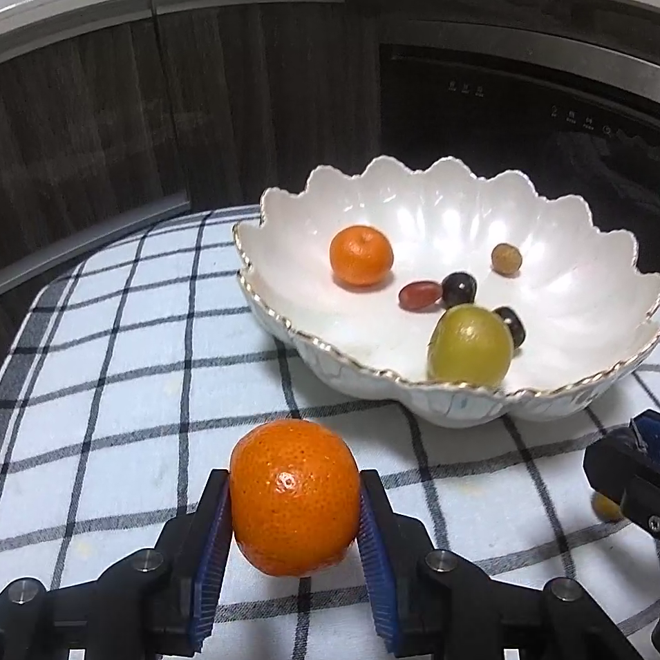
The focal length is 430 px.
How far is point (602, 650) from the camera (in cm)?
4.7
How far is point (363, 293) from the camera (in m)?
0.30
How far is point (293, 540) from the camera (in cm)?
9.8
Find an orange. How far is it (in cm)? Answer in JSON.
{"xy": [291, 472], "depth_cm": 10.3}
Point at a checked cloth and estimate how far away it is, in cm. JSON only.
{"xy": [138, 366], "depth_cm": 27.2}
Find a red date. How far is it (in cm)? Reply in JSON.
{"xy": [419, 294], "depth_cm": 27.2}
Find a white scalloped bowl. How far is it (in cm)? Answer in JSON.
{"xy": [583, 304], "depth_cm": 25.5}
